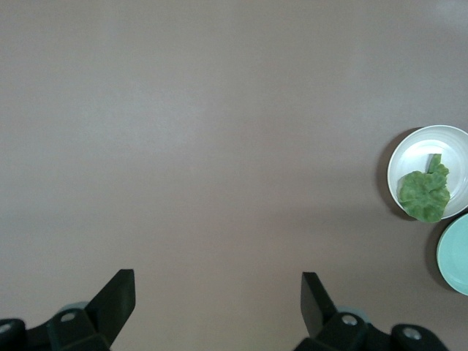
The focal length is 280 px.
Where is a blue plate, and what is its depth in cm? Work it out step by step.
Position in the image: (452, 248)
Edge pixels: (452, 223), (452, 287)
Size in pixels = 287 - 223 = 64 px
Actual size ≈ 14.1 cm
Depth = focal length · actual size / size in pixels = 280 · 14.1 / 64 = 61.7 cm
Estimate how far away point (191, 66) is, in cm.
59.1
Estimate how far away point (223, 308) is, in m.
0.658
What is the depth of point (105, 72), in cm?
59.7
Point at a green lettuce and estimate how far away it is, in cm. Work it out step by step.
Position in the image: (423, 195)
Edge pixels: (400, 188), (447, 188)
Size in pixels = 447 - 400 = 47 px
Actual size ≈ 9.9 cm
Depth = focal length · actual size / size in pixels = 280 · 9.9 / 47 = 59.0 cm
